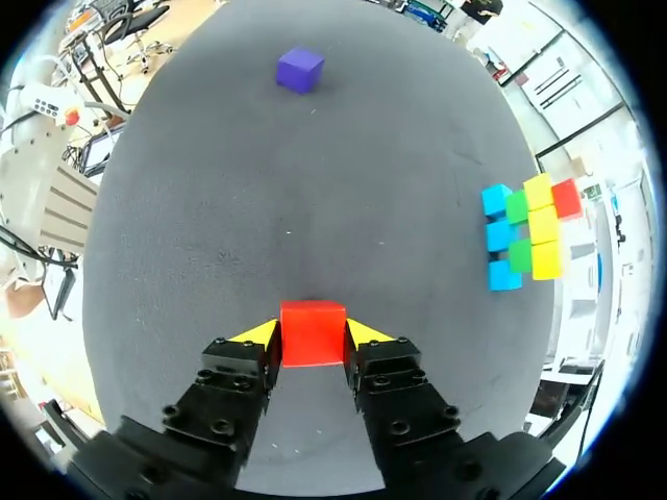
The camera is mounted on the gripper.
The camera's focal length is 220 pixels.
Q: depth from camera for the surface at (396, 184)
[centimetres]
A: The surface at (396, 184) sits about 16.7 centimetres away.
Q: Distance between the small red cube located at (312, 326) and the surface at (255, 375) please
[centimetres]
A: That's roughly 4.2 centimetres.
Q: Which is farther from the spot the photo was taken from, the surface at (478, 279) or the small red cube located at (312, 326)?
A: The surface at (478, 279) is the farther one.
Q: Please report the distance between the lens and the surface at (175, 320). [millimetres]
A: Its depth is about 117 millimetres.
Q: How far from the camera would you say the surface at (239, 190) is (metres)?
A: 0.140 metres.
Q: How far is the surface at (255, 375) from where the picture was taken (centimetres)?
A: 6.8 centimetres.
